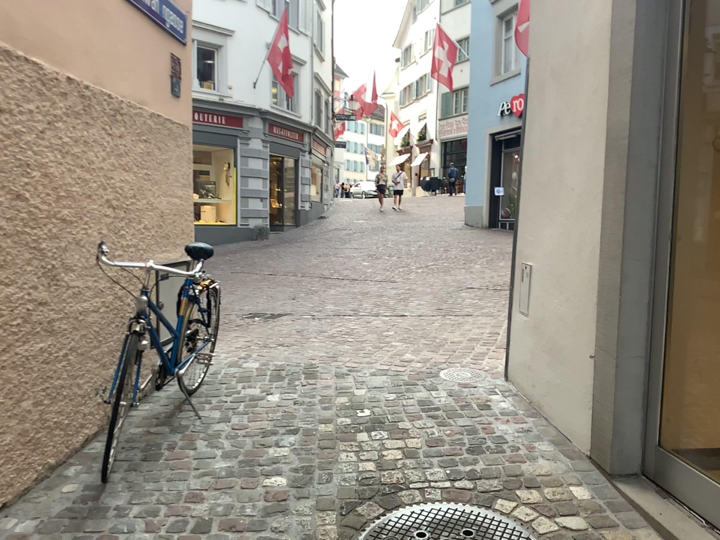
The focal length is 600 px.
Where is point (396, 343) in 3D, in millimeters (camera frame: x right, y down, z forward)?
(324, 555, 4547)

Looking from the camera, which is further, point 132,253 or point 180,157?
point 180,157

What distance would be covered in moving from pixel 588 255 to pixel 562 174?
0.49 meters

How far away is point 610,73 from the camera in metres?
2.47

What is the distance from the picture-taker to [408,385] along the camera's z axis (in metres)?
3.67

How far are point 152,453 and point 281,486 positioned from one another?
0.72 metres

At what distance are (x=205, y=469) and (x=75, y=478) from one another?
55 centimetres

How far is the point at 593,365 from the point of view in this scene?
2605 mm

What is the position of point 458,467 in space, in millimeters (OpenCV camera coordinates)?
(468, 882, 2676)

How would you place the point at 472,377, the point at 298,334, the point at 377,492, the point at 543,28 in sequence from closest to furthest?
the point at 377,492 < the point at 543,28 < the point at 472,377 < the point at 298,334

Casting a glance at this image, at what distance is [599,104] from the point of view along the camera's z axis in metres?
2.62

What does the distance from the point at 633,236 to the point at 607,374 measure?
23.0 inches

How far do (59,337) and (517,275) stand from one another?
2.48 m

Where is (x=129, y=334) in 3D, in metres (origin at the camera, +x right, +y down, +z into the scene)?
(-1.00, 0.29, 2.65)

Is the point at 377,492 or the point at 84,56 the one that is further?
the point at 84,56

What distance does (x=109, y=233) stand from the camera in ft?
10.5

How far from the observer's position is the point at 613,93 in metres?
2.44

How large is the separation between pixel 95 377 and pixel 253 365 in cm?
120

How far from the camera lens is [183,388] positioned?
3439 mm

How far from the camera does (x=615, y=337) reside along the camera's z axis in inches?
98.0

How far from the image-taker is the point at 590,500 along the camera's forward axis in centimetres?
238

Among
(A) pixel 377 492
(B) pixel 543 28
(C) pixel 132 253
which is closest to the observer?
(A) pixel 377 492

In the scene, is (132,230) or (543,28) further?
(132,230)
